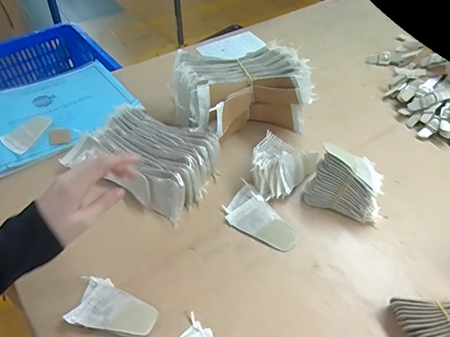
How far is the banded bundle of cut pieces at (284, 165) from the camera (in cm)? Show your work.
Edges: (291, 145), (265, 199)
Physical size ≈ 9.5 cm
Size in pixels = sqrt((291 - 265)^2 + (199 - 145)^2) = 60 px
Focal length ≈ 360 px
Depth = focal length * physical size / size in pixels = 360 * 9.5 / 60 = 57.0 cm
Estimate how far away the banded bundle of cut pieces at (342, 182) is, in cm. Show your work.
Edges: (303, 191), (379, 216)
Physical size ≈ 11.8 cm
Size in pixels = sqrt((379 - 303)^2 + (216 - 191)^2) = 80 px
Depth = focal length * physical size / size in pixels = 360 * 11.8 / 80 = 53.1 cm
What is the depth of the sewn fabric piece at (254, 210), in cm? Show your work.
Edges: (233, 196), (288, 250)
Physical size ≈ 11.1 cm
Size in pixels = sqrt((288 - 233)^2 + (250 - 196)^2) = 77 px
Depth = focal length * physical size / size in pixels = 360 * 11.1 / 77 = 51.9 cm
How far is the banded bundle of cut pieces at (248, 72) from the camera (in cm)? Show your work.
Edges: (172, 92), (307, 60)
Physical size ≈ 24.8 cm
Size in pixels = sqrt((307 - 172)^2 + (92 - 60)^2) = 139 px
Depth = focal length * physical size / size in pixels = 360 * 24.8 / 139 = 64.2 cm
